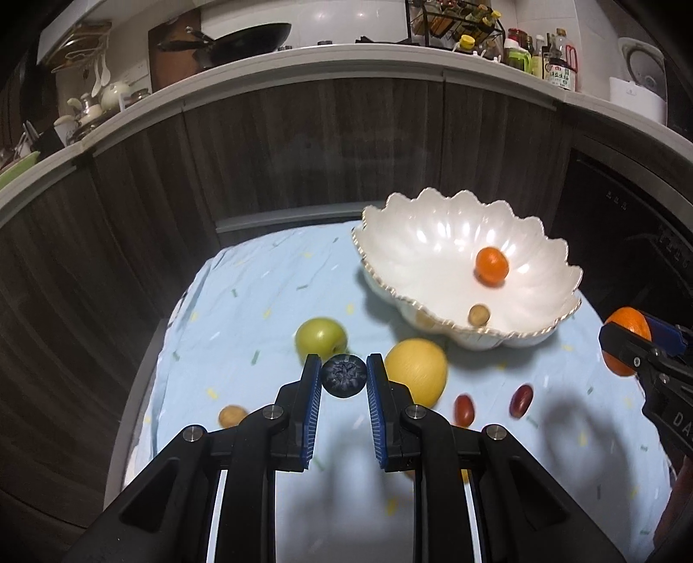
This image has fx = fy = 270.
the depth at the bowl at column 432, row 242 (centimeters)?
Its depth is about 37.5 centimetres.

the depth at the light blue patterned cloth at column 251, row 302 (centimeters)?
Its depth is about 31.5 centimetres.

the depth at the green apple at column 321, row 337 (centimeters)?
Its depth is about 22.4 centimetres.

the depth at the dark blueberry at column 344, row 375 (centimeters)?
Its depth is about 10.7 centimetres.

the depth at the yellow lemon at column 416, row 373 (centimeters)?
Its depth is about 18.6 centimetres.

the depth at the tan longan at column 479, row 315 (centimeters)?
Its depth is about 25.1 centimetres.

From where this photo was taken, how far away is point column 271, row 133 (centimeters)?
Close to 49.4 centimetres.

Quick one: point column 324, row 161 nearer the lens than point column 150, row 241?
Yes.

